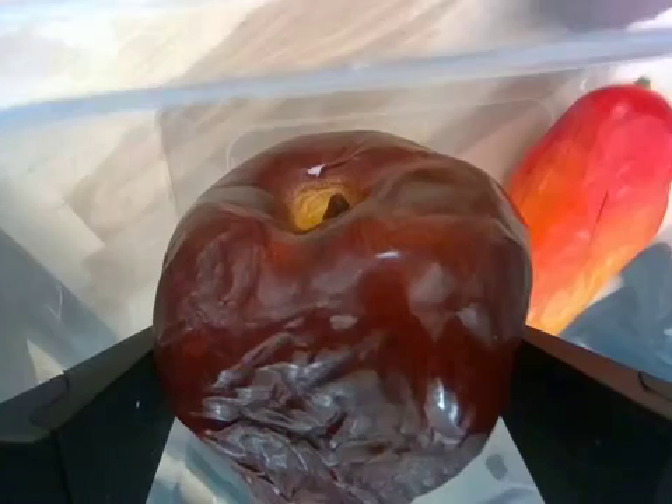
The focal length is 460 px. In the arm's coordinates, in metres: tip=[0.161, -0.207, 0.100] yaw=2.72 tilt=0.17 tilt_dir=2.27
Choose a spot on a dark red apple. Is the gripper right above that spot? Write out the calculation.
Dark red apple: pixel (342, 308)
Spot straight below the gripper: (341, 336)
Offset right in the image ≈ -0.007 m
Offset up in the image ≈ 0.026 m
Image right, in the arm's axes = (cos(yaw), sin(yaw)) = (cos(2.72), sin(2.72)) = (-0.912, 0.409)
Image up, in the arm's axes = (-sin(yaw), cos(yaw)) = (-0.409, -0.912)
Move = offset right · image right + offset up · image up = -0.007 · (-0.912, 0.409) + 0.026 · (-0.409, -0.912) = (-0.004, -0.027) m
Target = tip + move = (0.161, -0.207) + (-0.004, -0.027) = (0.157, -0.234) m
Length of the move = √((-0.004)² + (-0.027)²) = 0.027 m
Lined up (within 0.02 m)? 0.027 ≥ 0.02, so no
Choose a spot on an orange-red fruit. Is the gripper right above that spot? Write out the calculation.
Orange-red fruit: pixel (598, 198)
Spot straight below the gripper: (341, 336)
Offset right in the image ≈ 0.118 m
Offset up in the image ≈ 0.011 m
Image right, in the arm's axes = (cos(yaw), sin(yaw)) = (cos(2.72), sin(2.72)) = (-0.912, 0.409)
Image up, in the arm's axes = (-sin(yaw), cos(yaw)) = (-0.409, -0.912)
Move = offset right · image right + offset up · image up = 0.118 · (-0.912, 0.409) + 0.011 · (-0.409, -0.912) = (-0.112, 0.038) m
Target = tip + move = (0.161, -0.207) + (-0.112, 0.038) = (0.049, -0.169) m
Length of the move = √((-0.112)² + 0.038²) = 0.118 m
Lined up (within 0.02 m)? 0.118 ≥ 0.02, so no
